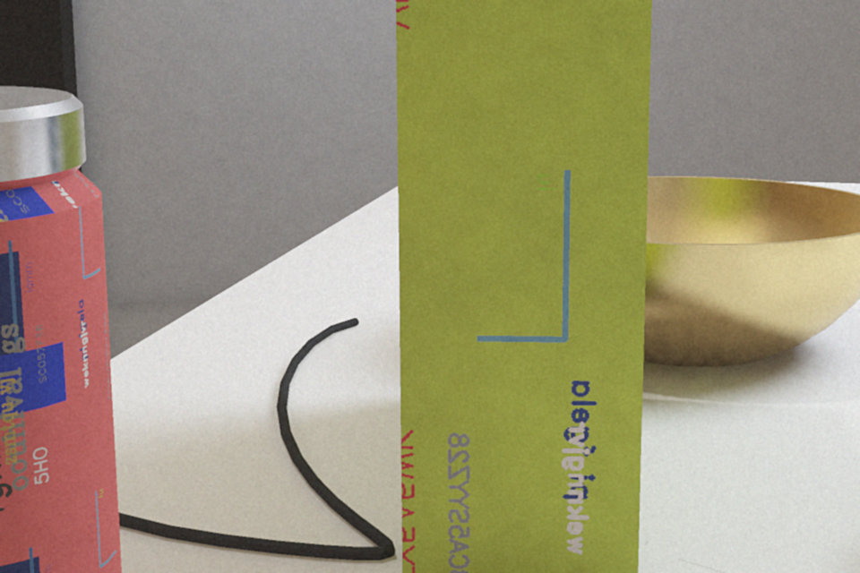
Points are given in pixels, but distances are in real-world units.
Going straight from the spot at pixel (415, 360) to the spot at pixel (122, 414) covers 20 cm.
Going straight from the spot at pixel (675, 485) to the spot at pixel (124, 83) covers 324 cm.
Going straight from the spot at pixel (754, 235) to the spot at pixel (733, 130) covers 319 cm.
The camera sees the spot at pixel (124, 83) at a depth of 361 cm.
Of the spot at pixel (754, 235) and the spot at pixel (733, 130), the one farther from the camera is the spot at pixel (733, 130).
